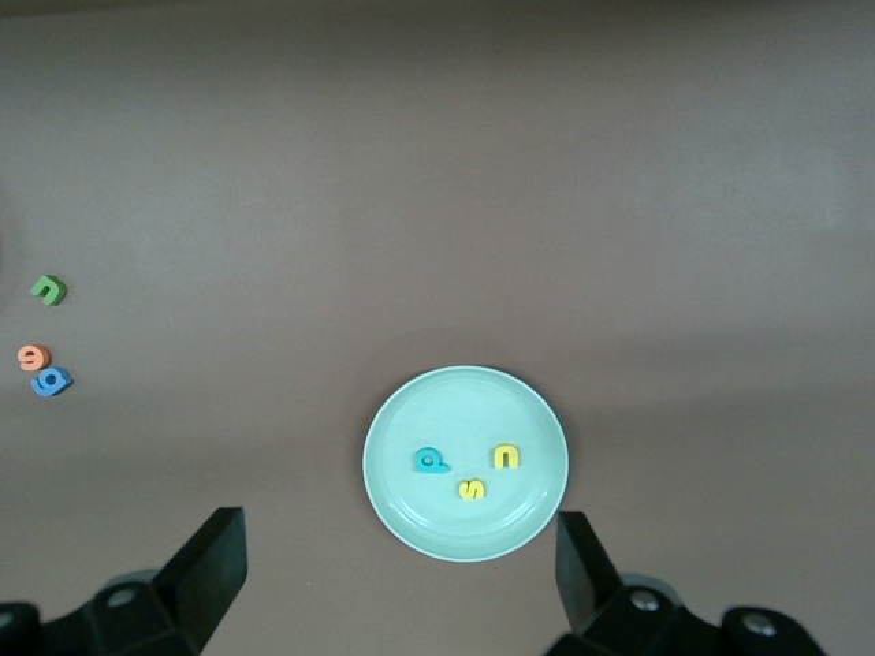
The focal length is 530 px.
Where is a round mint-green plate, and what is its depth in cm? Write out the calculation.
Pixel: (435, 436)
Edges: (362, 463), (568, 463)
Apparent size = 568 - 362 = 206 px
True size ~ 19.9 cm
Depth = focal length * true size / apparent size = 530 * 19.9 / 206 = 51.2 cm
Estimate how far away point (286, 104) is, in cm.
50.1
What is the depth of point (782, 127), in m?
0.492
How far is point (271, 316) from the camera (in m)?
0.523
